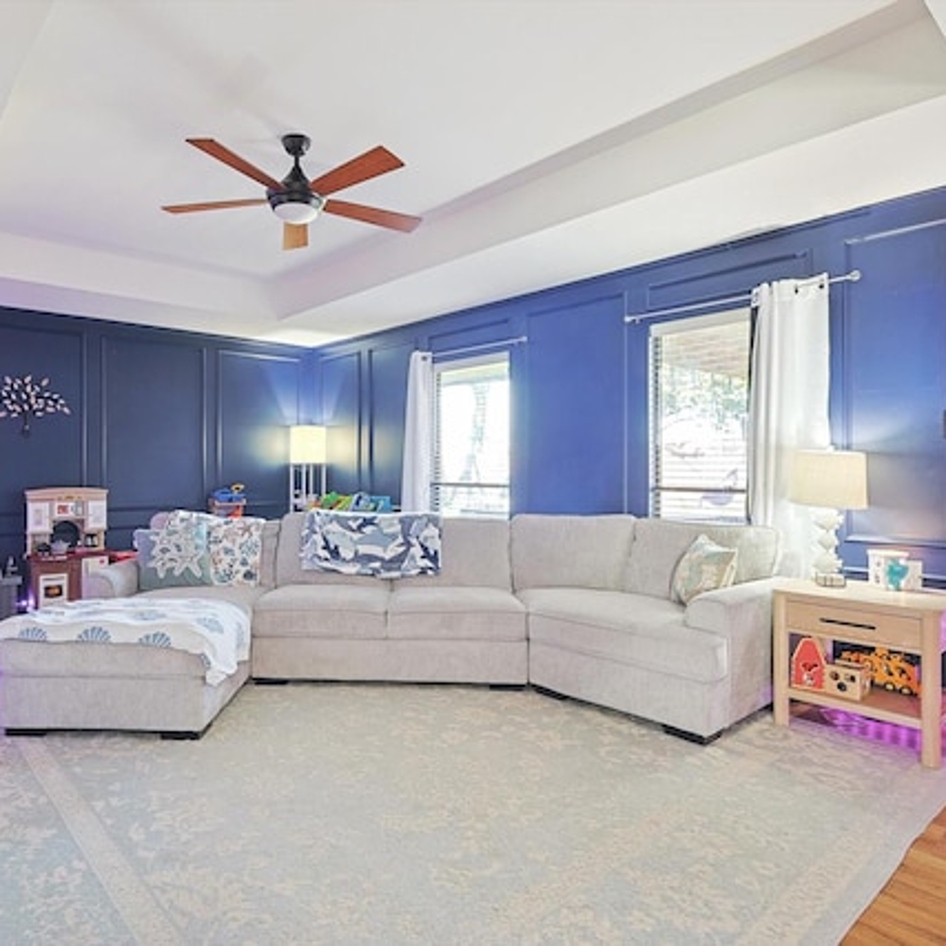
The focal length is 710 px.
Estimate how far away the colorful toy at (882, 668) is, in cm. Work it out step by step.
Edges: (835, 659), (920, 679)
Real span ≈ 40.6 cm
Span in pixels = √((920 - 835)² + (679 - 659)²) = 87 px
Distance = focal length × real span / span in pixels = 710 × 40.6 / 87 = 331.3 cm
